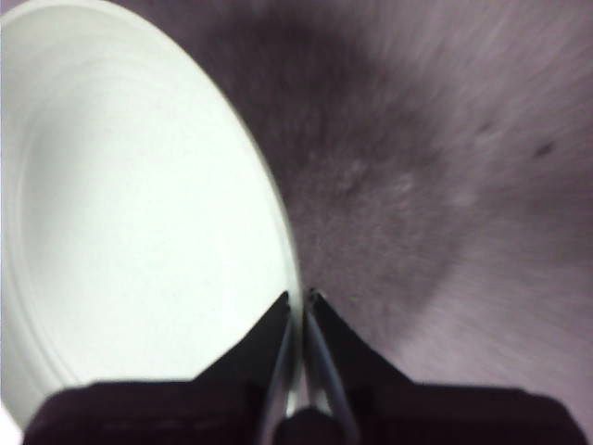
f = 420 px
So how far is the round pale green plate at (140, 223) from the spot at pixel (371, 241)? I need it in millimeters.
102

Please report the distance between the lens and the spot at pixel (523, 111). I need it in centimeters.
16.8

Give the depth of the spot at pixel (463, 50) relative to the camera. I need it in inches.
6.9

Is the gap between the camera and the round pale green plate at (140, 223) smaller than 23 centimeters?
Yes.

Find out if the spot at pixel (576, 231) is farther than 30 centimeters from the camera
No.

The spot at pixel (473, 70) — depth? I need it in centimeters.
17.4

